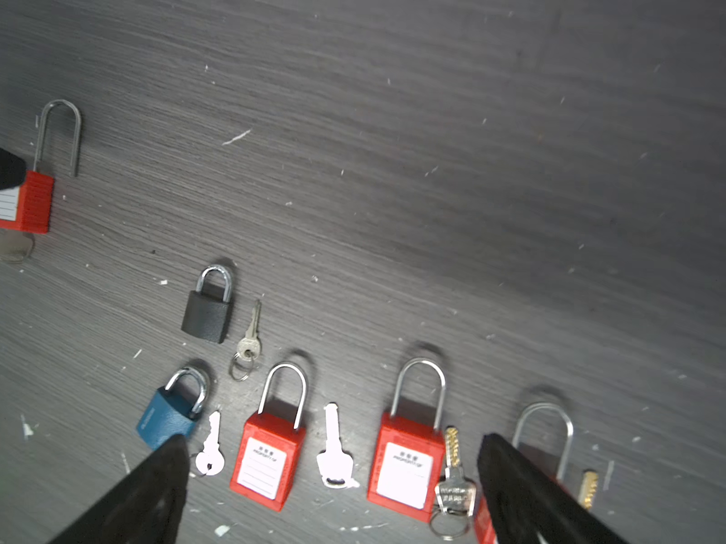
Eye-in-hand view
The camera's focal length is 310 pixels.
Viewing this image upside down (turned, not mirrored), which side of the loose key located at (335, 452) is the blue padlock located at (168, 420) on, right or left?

Right.

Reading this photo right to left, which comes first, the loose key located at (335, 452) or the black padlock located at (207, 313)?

The loose key.

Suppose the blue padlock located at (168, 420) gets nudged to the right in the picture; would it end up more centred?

Yes.

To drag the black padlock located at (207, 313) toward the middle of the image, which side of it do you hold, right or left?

Right.

